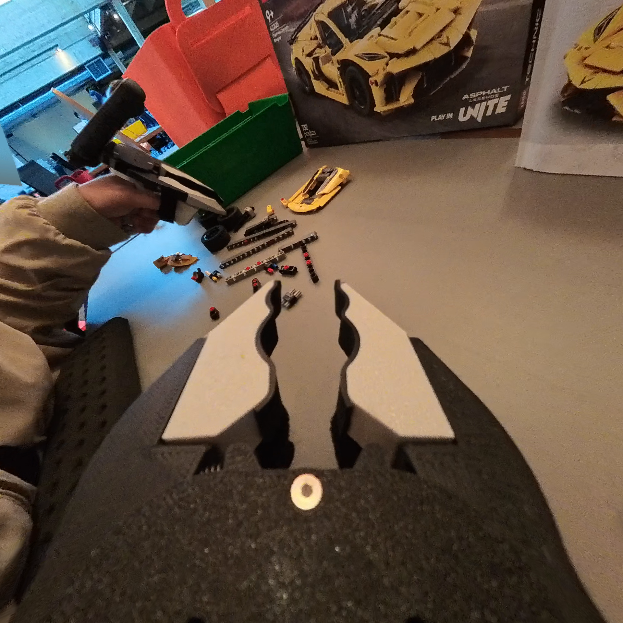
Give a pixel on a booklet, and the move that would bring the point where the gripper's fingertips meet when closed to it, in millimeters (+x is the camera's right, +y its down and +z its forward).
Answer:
(580, 84), offset (206, -159, 48)

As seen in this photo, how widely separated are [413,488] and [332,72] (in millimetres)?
553

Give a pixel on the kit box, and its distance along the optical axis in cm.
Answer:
(404, 67), 34.7 cm

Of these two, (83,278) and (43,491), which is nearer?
(43,491)

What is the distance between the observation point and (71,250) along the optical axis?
0.323 m

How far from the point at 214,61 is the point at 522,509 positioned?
0.836 m

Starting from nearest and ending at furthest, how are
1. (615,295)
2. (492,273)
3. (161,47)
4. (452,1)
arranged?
(615,295)
(492,273)
(452,1)
(161,47)

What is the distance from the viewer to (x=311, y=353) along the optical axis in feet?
0.740

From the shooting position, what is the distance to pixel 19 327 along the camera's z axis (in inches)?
11.34

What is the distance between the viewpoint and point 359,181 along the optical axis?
1.269 ft

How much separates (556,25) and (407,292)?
0.221 metres

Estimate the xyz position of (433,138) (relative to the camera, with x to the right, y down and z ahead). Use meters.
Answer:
(0.177, -0.252, 0.380)

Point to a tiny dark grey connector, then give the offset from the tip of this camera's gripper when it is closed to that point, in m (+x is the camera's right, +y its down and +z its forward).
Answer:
(291,296), offset (-0.019, 0.000, 0.117)

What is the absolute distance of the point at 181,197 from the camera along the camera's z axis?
379 mm

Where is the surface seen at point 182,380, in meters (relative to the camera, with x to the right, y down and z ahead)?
(-0.038, 0.021, 0.077)

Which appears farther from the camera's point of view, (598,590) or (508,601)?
(598,590)

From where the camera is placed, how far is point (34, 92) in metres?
4.284

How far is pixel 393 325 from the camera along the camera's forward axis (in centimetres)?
10.0

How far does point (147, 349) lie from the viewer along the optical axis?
0.326 metres

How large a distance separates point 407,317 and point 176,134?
97.5 centimetres
